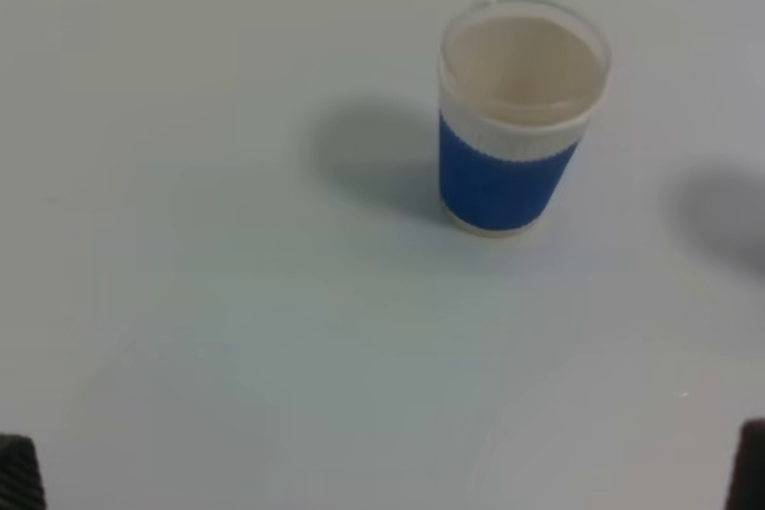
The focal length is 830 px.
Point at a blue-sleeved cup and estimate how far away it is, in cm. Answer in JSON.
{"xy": [525, 61], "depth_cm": 35.5}
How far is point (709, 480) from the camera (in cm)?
34.7
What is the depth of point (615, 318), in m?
0.389
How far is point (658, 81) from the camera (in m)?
0.470
